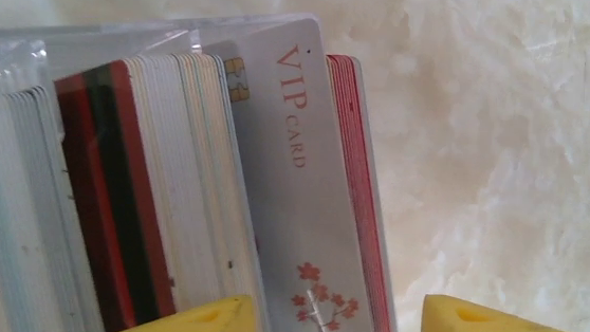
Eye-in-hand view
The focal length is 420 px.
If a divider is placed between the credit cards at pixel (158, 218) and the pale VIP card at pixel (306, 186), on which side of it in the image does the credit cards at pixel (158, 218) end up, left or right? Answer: left
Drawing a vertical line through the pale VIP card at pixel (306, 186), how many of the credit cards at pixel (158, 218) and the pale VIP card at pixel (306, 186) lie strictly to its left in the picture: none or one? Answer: one
